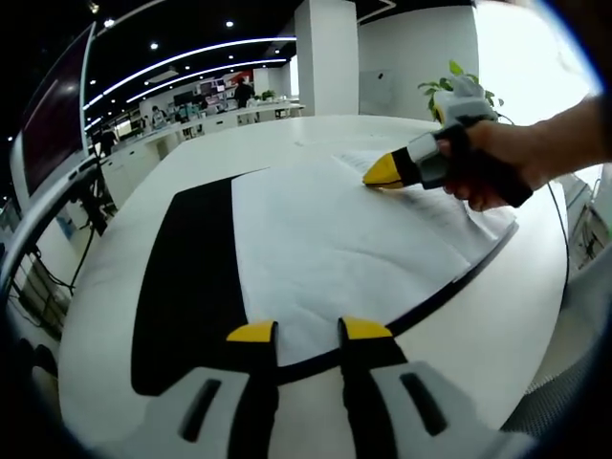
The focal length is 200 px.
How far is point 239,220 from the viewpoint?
22.1 cm

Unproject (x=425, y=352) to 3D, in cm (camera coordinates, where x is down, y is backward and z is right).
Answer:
(8.2, -9.8, 7.8)

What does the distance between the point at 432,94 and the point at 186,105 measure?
5744 millimetres

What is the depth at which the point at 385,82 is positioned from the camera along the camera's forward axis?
243.0cm

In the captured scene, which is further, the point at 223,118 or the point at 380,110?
the point at 380,110

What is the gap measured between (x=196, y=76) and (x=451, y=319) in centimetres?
750.8

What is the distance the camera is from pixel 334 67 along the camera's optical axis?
2.126 m

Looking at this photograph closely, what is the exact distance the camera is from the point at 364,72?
8.830 feet

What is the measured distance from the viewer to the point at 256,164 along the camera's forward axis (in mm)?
369

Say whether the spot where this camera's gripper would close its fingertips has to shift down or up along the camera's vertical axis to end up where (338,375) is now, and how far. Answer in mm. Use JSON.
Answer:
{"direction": "down", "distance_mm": 29}

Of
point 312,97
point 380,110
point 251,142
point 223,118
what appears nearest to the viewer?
point 251,142

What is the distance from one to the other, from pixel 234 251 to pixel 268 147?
366mm

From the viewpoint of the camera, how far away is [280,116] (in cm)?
445.6

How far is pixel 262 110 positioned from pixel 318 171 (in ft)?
7.864

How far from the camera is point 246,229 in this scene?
0.681 feet

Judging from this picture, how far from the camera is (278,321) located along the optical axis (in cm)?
12.4

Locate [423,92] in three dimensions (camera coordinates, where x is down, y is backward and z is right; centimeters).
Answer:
(-189.0, -195.3, 158.6)

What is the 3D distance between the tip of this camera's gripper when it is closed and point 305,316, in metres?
0.012

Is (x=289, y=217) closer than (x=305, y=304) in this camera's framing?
No

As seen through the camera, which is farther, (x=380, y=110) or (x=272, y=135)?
(x=380, y=110)

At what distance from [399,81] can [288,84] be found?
191.24 inches

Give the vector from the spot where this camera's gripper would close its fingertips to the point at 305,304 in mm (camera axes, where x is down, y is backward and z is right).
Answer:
(-6, -18, -5)

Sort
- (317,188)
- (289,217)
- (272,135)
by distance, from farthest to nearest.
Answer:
1. (272,135)
2. (317,188)
3. (289,217)

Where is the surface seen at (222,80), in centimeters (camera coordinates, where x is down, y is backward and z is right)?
(-366.1, -362.2, -211.3)

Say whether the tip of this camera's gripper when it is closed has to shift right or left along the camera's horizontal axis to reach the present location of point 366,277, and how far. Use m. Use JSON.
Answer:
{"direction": "right", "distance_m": 0.041}

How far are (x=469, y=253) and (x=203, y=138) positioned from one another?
985mm

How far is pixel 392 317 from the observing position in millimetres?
118
